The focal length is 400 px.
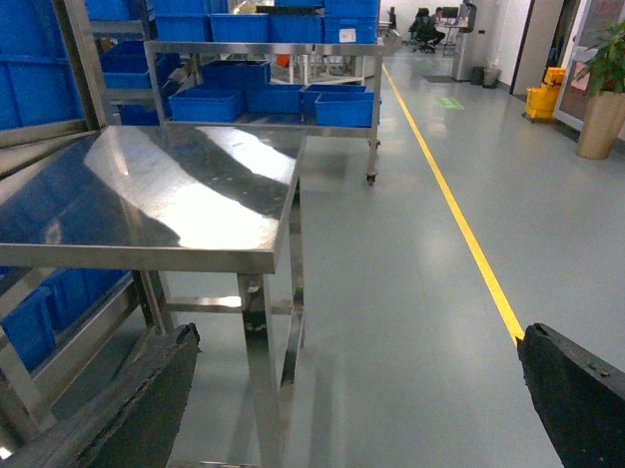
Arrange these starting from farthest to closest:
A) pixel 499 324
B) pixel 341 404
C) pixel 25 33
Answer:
pixel 499 324 → pixel 341 404 → pixel 25 33

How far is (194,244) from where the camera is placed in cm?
54.9

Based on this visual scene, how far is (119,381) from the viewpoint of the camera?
0.255 ft

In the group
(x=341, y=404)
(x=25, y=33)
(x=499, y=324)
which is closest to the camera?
(x=25, y=33)

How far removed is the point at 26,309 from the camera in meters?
0.967

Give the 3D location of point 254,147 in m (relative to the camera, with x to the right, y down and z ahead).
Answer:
(-0.135, -0.201, 0.938)

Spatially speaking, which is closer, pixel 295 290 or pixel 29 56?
pixel 29 56

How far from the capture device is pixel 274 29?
2499 millimetres

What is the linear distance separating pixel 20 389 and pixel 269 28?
2347mm

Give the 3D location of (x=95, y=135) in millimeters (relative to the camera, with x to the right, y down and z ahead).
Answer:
(-551, -251, 1032)

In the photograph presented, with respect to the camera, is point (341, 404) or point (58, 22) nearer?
point (58, 22)

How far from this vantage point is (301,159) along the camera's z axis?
0.873 meters

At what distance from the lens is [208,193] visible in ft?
2.322

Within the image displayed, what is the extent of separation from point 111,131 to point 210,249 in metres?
0.713

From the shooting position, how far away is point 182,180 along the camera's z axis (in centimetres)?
76.2

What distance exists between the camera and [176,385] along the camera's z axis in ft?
0.285

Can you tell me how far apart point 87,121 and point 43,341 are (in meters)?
0.582

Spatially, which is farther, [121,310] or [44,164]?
[121,310]

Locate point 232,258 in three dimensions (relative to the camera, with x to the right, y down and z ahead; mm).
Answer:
(-107, 34, 538)

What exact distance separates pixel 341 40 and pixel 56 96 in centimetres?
190.9

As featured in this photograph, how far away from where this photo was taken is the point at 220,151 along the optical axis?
915 millimetres

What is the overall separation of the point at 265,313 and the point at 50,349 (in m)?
0.790

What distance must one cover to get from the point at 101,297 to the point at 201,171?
70.8cm
